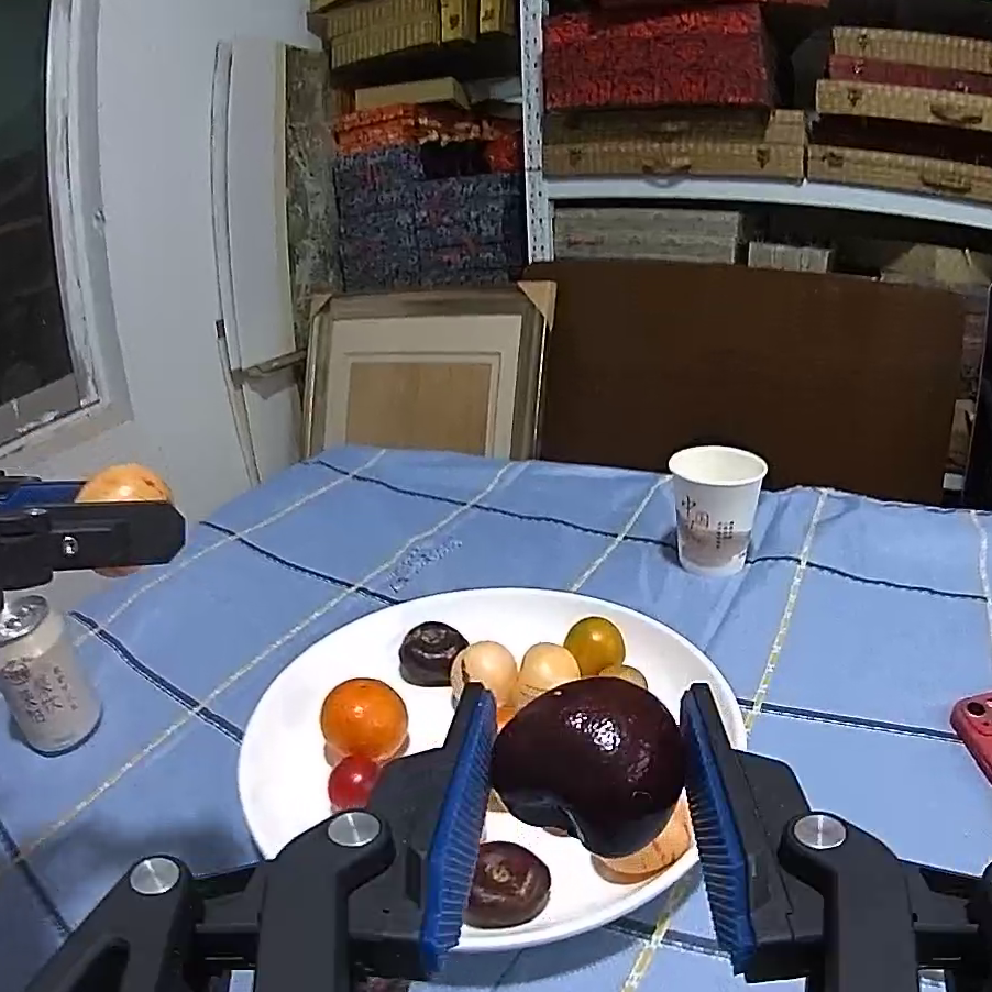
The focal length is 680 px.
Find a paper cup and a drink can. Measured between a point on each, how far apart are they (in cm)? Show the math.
Paper cup: at (715, 509), depth ≈ 48.6 cm
Drink can: at (42, 680), depth ≈ 30.8 cm
Difference across the image ≈ 44.1 cm
Depth difference = 48.6 − 30.8 = 17.8 cm
Total distance = √(difference across the image² + depth difference²) = √(44.1² + 17.8²) = 47.6 cm
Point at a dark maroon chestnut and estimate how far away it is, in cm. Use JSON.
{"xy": [592, 762], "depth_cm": 10.4}
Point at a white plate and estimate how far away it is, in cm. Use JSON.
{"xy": [289, 751], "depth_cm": 32.7}
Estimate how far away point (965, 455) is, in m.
1.167
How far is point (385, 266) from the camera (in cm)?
158.2
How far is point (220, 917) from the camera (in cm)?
6.1
